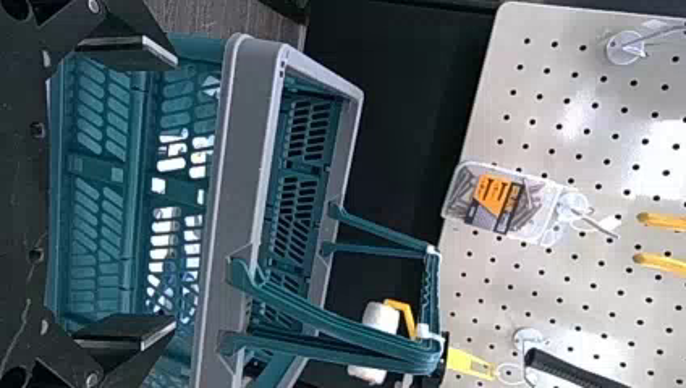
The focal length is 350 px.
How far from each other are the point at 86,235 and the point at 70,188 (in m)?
0.033

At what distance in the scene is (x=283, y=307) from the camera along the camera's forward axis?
18.7 cm

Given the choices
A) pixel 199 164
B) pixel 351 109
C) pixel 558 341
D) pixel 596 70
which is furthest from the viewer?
pixel 558 341

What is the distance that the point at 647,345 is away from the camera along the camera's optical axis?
41.0 centimetres

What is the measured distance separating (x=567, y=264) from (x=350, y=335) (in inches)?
14.23

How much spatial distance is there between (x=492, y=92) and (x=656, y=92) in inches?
6.46

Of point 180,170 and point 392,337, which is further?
point 180,170

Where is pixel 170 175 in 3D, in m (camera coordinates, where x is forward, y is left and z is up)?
(0.216, 0.107, 0.011)

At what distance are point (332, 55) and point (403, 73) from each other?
4.38 inches

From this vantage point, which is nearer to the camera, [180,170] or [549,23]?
[180,170]

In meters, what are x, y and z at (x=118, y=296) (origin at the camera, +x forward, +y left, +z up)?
(0.236, 0.153, -0.071)

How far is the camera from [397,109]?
497 millimetres

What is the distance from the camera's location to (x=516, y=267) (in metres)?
0.437

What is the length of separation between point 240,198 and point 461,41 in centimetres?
39.7

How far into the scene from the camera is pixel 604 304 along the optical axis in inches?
16.36

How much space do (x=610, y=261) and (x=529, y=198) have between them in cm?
16.6

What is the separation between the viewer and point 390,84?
1.625 feet

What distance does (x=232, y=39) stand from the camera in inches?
7.06

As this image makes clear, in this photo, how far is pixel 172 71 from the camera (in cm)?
20.3

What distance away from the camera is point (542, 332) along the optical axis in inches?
17.27

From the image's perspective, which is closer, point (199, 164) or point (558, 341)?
point (199, 164)

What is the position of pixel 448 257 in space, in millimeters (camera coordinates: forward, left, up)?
(457, -138, -85)

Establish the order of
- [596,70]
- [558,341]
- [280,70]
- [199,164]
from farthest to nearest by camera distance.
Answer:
[558,341]
[596,70]
[199,164]
[280,70]
